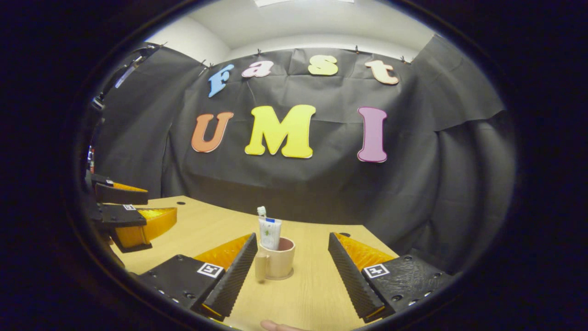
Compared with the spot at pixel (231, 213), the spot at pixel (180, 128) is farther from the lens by 23.3 cm.
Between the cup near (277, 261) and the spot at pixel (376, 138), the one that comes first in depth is the cup near (277, 261).
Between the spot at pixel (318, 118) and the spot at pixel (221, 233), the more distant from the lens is the spot at pixel (318, 118).
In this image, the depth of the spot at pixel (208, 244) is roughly 31.6 cm.
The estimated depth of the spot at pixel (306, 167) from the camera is 67.5 cm.
